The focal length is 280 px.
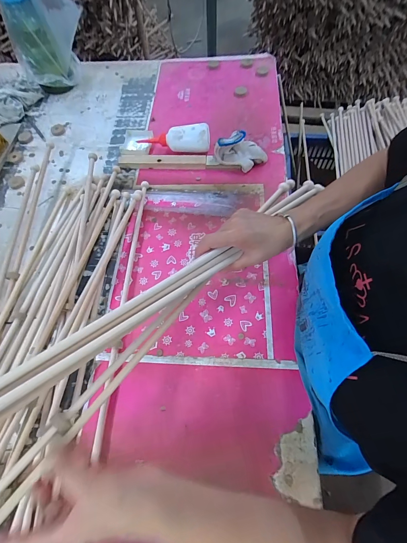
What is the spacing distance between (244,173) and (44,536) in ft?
2.17

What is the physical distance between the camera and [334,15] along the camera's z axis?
1245 mm

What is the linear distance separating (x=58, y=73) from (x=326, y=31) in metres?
1.25

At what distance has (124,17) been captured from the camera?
115.3 cm

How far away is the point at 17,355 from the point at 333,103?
5.962ft

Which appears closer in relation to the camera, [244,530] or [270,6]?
[244,530]

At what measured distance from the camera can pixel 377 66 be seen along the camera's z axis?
4.499ft

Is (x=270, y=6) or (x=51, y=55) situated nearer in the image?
(x=51, y=55)

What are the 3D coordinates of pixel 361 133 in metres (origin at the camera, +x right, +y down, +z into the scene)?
(0.567, -0.496, 0.999)

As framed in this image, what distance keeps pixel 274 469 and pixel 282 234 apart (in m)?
0.33

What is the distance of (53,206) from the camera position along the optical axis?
25.03 inches

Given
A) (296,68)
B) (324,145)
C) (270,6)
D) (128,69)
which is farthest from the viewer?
(296,68)

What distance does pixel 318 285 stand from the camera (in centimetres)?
31.2

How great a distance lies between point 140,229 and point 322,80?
1.47 meters

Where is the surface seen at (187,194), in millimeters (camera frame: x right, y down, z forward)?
(-37, -172, 626)

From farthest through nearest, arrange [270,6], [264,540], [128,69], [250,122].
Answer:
[270,6] > [128,69] > [250,122] > [264,540]

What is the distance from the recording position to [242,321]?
0.49 metres

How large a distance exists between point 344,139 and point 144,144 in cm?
75.9

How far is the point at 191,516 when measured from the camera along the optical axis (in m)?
0.27

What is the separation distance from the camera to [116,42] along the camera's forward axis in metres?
1.15

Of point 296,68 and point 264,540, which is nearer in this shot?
point 264,540

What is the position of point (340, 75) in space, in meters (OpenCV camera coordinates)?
(0.703, -1.009, 1.428)

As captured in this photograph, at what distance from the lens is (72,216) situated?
0.61 metres
